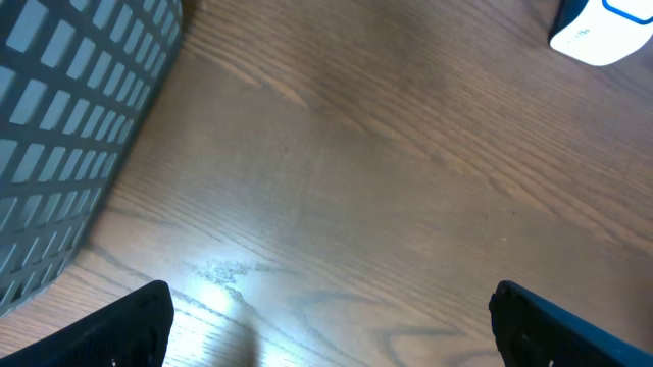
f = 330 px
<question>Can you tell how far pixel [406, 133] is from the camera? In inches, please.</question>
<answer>Approx. 16.0 inches</answer>
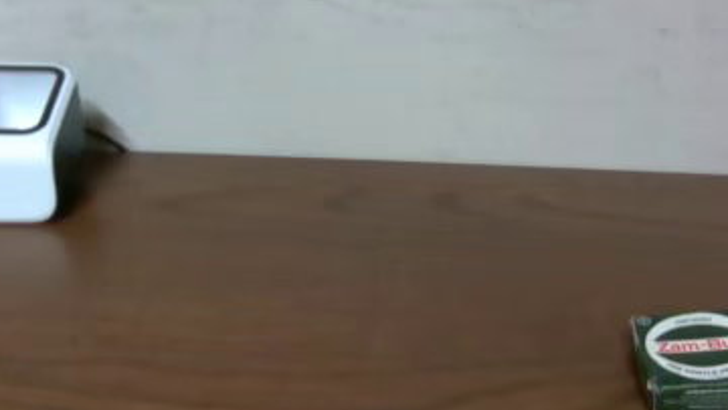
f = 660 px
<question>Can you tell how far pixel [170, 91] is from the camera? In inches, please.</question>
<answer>Approx. 23.5 inches</answer>
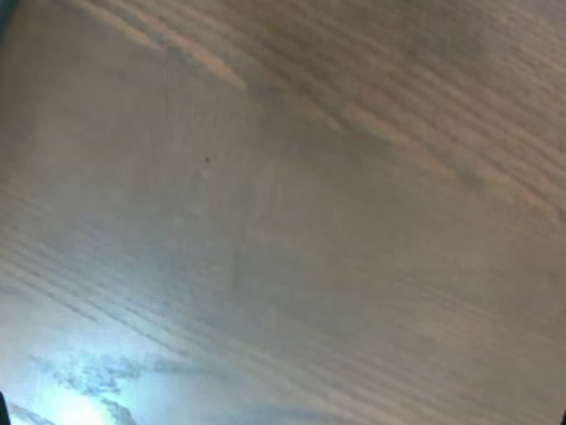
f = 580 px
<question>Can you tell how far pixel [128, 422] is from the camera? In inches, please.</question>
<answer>Approx. 15.0 inches</answer>
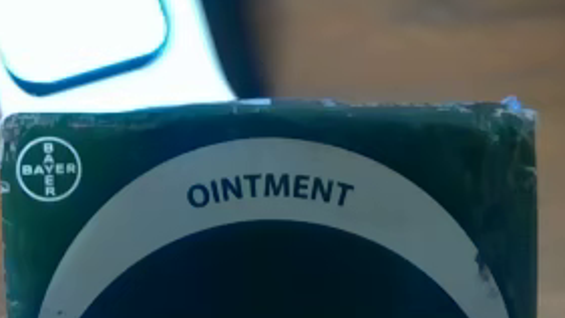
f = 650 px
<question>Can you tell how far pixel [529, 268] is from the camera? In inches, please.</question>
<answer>Approx. 2.9 inches</answer>
